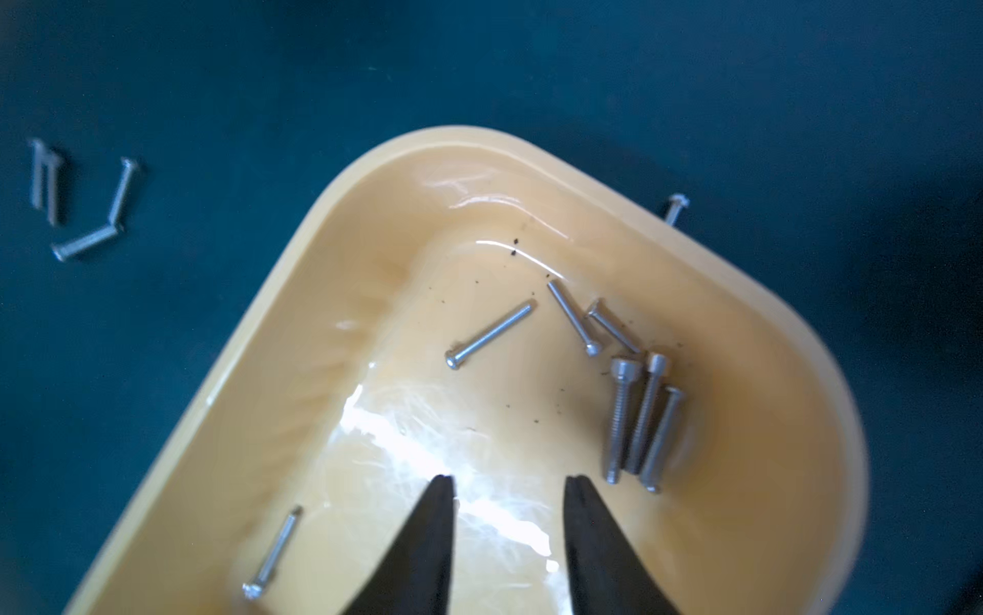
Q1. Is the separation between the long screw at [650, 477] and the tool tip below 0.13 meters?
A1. yes

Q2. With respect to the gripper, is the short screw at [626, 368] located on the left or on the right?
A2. Right!

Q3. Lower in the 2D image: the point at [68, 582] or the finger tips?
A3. The point at [68, 582] is lower in the 2D image.

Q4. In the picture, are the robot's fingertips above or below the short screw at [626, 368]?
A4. In the picture, the robot's fingertips are below the short screw at [626, 368].

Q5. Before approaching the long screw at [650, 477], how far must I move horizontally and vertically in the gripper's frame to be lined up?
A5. Go 6.2 centimeters to the right and 3.8 centimeters down.

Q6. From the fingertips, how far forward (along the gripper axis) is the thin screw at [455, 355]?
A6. Approximately 7.0 centimeters.

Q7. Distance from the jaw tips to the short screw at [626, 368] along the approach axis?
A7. The short screw at [626, 368] is 5.6 centimeters ahead.

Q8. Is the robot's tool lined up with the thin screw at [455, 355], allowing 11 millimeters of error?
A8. no

